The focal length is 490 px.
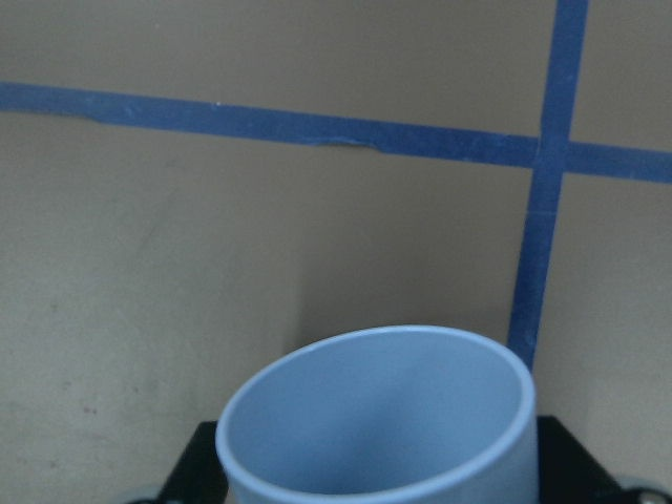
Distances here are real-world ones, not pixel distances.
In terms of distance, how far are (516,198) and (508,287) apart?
1.14 inches

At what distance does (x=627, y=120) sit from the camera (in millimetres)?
153

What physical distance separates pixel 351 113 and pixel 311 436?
0.102 metres

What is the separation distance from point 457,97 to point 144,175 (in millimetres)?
103

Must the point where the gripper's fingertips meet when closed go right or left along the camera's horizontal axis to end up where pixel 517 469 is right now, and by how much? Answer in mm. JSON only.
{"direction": "right", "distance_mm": 34}

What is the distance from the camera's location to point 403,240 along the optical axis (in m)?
0.159

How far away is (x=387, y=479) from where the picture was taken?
153 mm

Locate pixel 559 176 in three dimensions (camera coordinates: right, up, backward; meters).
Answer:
(0.071, 0.025, -0.156)

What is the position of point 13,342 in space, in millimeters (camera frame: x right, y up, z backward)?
(-110, -30, -164)

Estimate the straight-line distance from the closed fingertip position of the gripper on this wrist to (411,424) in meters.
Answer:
0.014

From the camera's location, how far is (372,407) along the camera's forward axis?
0.508 ft

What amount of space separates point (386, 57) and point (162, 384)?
13.0 centimetres

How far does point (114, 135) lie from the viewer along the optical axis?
0.155 m

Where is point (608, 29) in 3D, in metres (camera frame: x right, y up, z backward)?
(0.084, 0.069, -0.150)

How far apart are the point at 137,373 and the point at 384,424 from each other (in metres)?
0.085

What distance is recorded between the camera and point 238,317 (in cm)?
16.2

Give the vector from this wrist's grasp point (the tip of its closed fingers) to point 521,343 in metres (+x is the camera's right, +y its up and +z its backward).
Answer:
(0.049, 0.028, -0.002)

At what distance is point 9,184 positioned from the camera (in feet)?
0.516

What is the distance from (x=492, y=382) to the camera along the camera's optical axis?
146 millimetres

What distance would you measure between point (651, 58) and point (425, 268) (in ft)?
0.314

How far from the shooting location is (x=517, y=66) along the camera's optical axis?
0.151 metres
